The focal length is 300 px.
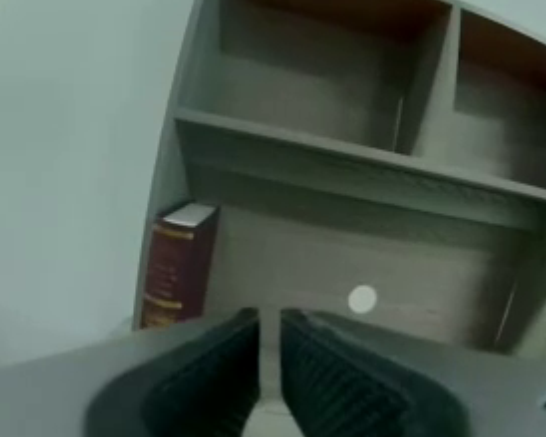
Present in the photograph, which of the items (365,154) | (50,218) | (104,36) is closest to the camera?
(365,154)

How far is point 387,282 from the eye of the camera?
47.3cm

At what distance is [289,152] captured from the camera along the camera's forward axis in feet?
1.35

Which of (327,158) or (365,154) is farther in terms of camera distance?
(327,158)

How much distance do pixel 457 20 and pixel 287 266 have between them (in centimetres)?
40.8

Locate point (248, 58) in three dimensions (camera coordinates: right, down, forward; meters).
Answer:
(-0.038, -0.233, 0.400)

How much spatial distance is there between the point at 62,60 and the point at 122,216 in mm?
280

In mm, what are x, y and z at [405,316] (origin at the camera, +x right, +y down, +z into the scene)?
(221, 170, 485)

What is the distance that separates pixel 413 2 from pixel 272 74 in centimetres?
21.8

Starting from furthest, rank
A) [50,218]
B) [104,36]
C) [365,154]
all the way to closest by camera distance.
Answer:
[50,218]
[104,36]
[365,154]

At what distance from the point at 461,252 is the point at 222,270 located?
0.39 metres

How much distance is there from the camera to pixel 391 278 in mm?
471

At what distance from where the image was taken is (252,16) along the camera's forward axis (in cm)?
38.5

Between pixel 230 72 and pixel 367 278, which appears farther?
pixel 367 278

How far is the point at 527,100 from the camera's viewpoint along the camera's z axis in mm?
411

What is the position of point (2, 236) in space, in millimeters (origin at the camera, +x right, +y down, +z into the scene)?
(-490, 52, 452)

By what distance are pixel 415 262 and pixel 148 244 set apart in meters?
0.40

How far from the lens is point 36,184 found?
0.44 meters

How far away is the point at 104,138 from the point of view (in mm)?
425

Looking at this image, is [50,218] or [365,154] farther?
[50,218]

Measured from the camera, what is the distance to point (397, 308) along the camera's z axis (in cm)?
48.2

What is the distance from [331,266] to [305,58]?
319mm

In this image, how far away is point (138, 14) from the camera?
1.267 ft
